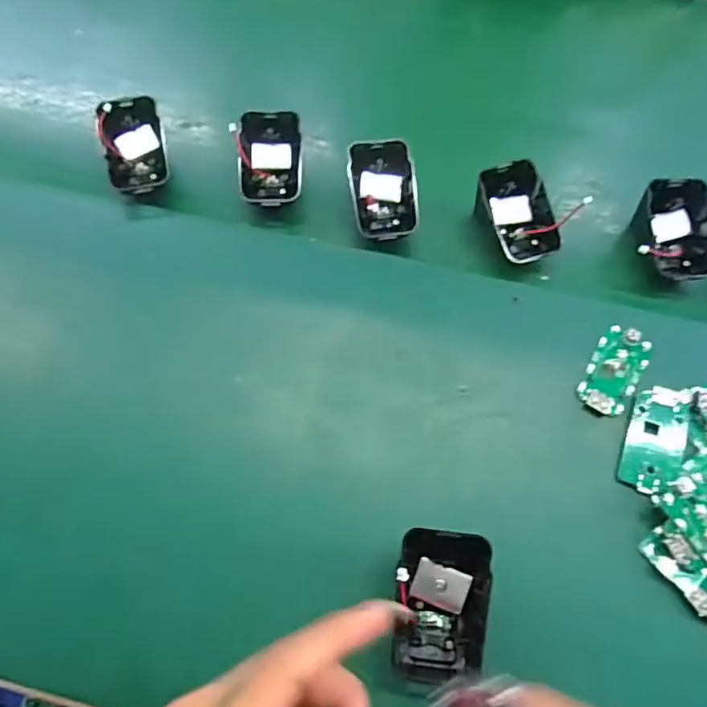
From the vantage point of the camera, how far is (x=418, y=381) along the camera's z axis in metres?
0.349

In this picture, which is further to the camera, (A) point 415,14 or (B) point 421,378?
(A) point 415,14

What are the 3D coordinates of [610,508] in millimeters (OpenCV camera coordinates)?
(146, 88, 318)

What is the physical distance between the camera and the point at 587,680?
28.5 centimetres

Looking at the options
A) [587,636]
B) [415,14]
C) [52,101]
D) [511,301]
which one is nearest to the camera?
[587,636]

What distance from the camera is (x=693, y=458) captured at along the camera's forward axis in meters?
0.328

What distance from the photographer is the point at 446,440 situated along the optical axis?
0.332m

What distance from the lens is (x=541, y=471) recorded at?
32.3 centimetres

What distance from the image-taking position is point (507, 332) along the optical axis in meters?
0.365

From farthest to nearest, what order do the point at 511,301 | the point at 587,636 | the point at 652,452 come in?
the point at 511,301
the point at 652,452
the point at 587,636

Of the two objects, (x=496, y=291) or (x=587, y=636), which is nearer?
(x=587, y=636)

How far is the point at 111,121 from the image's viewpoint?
401 millimetres

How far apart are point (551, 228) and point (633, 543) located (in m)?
0.207

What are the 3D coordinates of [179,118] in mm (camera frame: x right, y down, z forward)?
(-141, -191, 459)

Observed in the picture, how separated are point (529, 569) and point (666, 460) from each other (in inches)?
4.08

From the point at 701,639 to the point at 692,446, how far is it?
10.5 cm

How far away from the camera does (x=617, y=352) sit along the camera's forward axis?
0.357m

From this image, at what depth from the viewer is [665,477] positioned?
1.048 ft

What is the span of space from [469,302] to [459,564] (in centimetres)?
17.2

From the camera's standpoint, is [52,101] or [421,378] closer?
[421,378]

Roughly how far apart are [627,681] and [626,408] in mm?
147

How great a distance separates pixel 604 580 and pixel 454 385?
134 millimetres

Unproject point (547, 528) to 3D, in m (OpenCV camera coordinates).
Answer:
(0.109, 0.098, 0.312)
